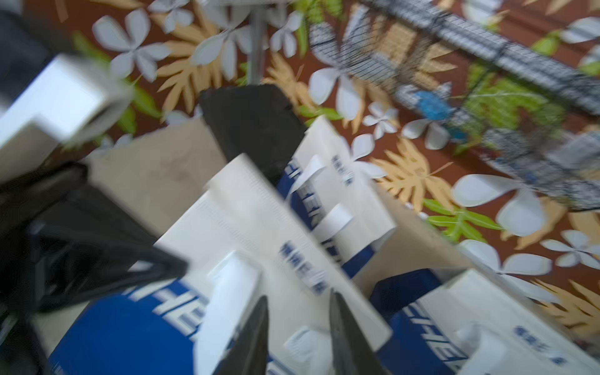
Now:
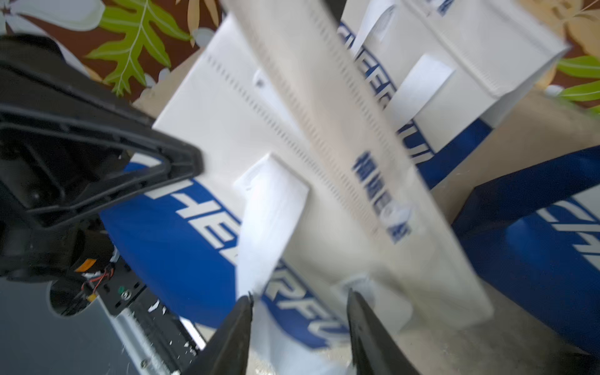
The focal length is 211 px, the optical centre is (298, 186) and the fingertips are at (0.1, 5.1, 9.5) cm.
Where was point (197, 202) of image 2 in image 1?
[176, 295]
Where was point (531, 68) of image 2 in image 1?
[386, 230]
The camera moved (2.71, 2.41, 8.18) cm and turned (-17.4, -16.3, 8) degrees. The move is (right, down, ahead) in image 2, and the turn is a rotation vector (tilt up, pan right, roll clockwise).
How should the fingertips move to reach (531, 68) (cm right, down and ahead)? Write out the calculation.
Same point in image 1: (386, 230)
Lens distortion: small, but non-square pixels can throw off triangulation
Depth ≈ 12.0 cm
Right of the camera ≈ 13.3 cm
Down from the camera ≈ -6.3 cm
From the fingertips = (right, down, depth) - fingertips = (13.3, -6.3, 12.0) - (0.1, 5.1, 9.5) = (13.2, -11.4, 2.5) cm
Would closing now pinch that exact spot? no
